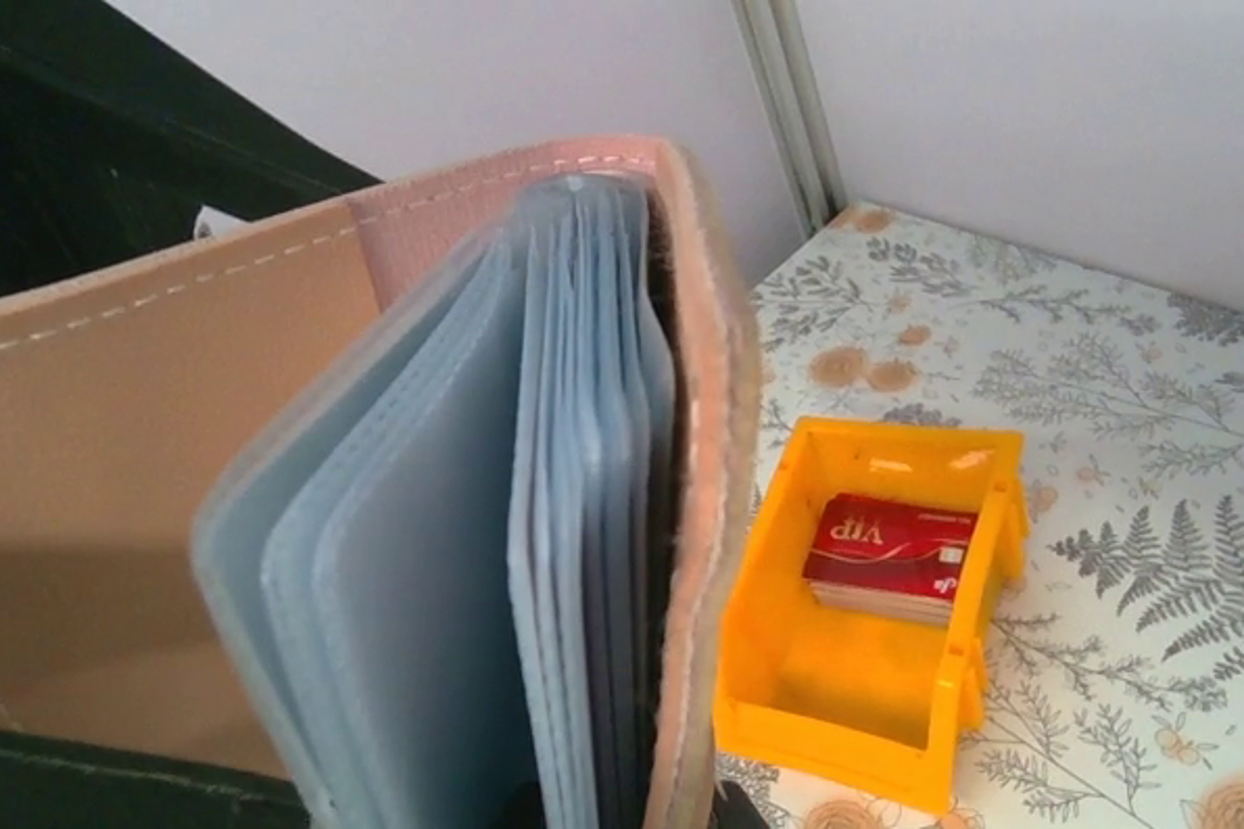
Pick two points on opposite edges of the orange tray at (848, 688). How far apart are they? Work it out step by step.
True span ~ 18.0 cm
Opposite edges: (824, 775), (917, 428)
Span in the image = sqrt((917 - 824)**2 + (775 - 428)**2) = 359 px
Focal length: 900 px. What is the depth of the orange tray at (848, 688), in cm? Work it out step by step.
Distance from the camera = focal length * true span / span in the image = 900 * 18.0 / 359 = 45.1 cm
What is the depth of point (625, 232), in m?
0.080
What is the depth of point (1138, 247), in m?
0.554
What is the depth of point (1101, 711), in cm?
41.9
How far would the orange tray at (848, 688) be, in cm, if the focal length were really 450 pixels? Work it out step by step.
Distance from the camera = focal length * true span / span in the image = 450 * 18.0 / 359 = 22.6 cm
